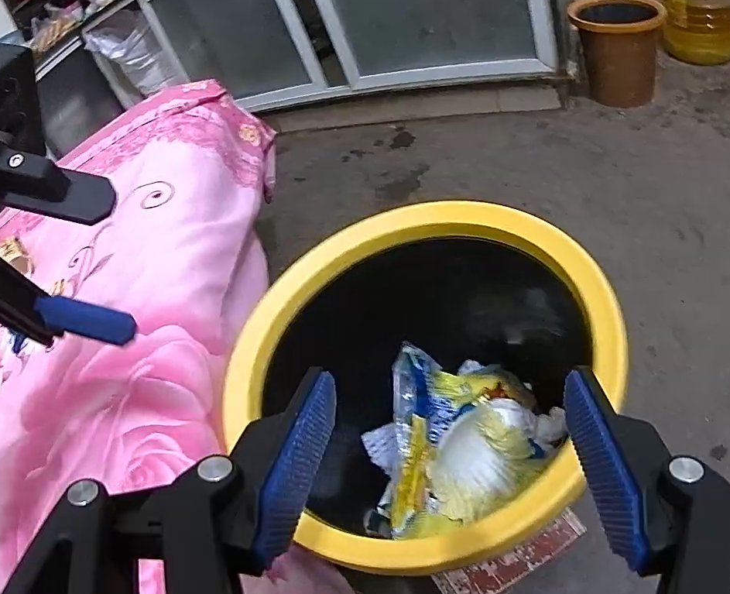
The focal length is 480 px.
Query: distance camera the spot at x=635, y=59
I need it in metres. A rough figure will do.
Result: 0.95 m
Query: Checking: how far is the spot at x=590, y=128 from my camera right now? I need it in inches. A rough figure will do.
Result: 42 in
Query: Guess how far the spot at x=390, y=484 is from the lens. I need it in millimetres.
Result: 430 mm
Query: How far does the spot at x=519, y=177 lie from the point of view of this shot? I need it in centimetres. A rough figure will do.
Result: 106 cm
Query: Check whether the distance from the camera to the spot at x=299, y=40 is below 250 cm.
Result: Yes
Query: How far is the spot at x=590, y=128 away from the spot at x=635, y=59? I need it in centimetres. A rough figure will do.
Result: 23 cm
